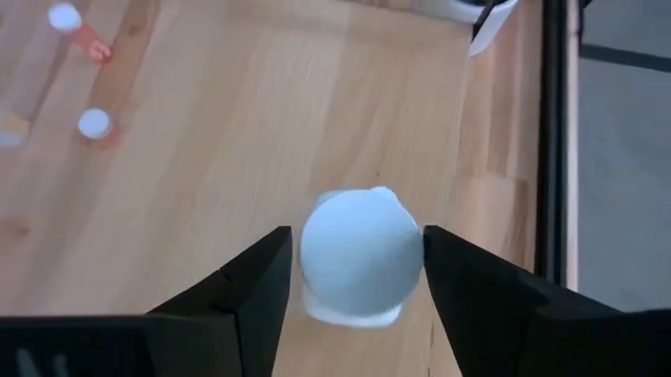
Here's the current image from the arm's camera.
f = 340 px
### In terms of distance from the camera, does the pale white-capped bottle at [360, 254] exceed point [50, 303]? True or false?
false

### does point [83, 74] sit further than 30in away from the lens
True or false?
false

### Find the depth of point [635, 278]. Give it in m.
0.996m

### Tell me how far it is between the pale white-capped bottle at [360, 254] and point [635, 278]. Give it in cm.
127.7cm

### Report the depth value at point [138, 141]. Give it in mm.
206mm

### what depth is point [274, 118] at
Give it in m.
0.210m

